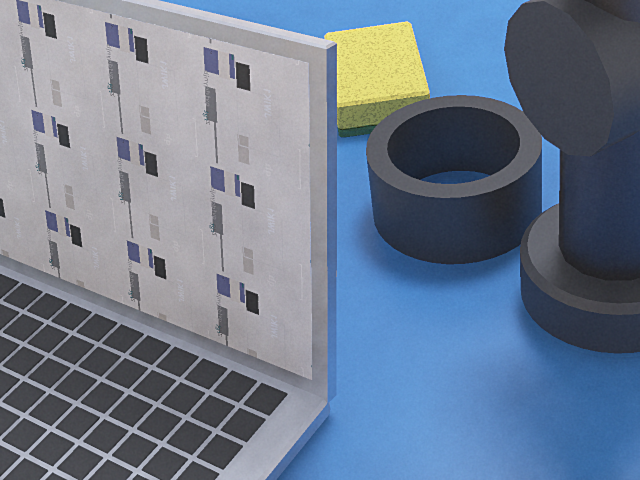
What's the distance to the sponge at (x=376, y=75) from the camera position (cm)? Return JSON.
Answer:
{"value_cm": 79.0}
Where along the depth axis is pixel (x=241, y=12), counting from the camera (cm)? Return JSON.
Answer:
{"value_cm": 93.4}
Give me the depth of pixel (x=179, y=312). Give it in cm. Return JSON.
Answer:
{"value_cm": 62.7}
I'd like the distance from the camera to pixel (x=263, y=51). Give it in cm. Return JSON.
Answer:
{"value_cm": 51.9}
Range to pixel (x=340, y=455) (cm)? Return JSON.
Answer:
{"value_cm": 58.1}
